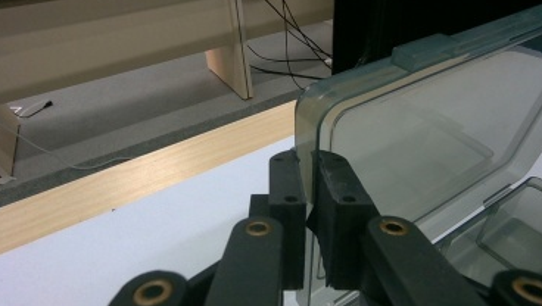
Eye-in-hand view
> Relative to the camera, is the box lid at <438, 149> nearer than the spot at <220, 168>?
yes
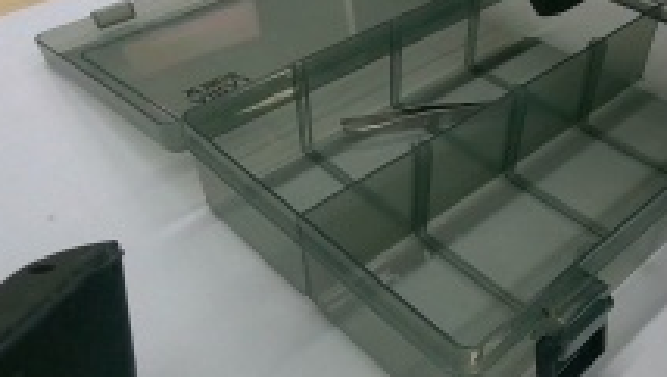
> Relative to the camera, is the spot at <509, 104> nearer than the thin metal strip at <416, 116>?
yes
